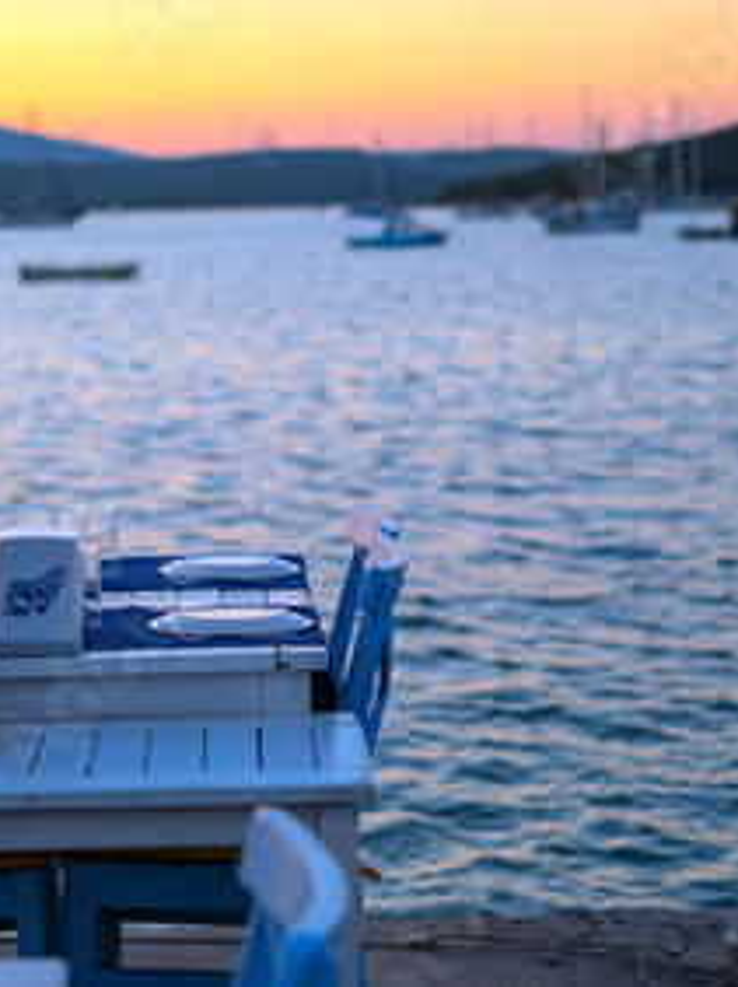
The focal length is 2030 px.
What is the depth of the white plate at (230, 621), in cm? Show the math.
Edge pixels: (148, 624), (313, 621)
Physical size ≈ 28.1 cm
Apparent size = √((313 - 148)² + (624 - 621)²) = 165 px
Distance from the camera = focal length · physical size / apparent size = 2030 · 28.1 / 165 = 345.7 cm
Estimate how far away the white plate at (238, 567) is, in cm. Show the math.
Edge pixels: (159, 571), (300, 566)
Physical size ≈ 28.4 cm
Apparent size = √((300 - 159)² + (571 - 566)²) = 141 px
Distance from the camera = focal length · physical size / apparent size = 2030 · 28.4 / 141 = 408.9 cm
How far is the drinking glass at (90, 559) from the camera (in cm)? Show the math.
Edge pixels: (88, 506), (88, 626)
Physical size ≈ 22.1 cm
Apparent size = 626 - 506 = 120 px
Distance from the camera = focal length · physical size / apparent size = 2030 · 22.1 / 120 = 373.9 cm
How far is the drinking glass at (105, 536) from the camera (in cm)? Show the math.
Edge pixels: (105, 505), (106, 576)
Physical size ≈ 14.3 cm
Apparent size = √((106 - 105)² + (576 - 505)²) = 71 px
Distance from the camera = focal length · physical size / apparent size = 2030 · 14.3 / 71 = 408.9 cm
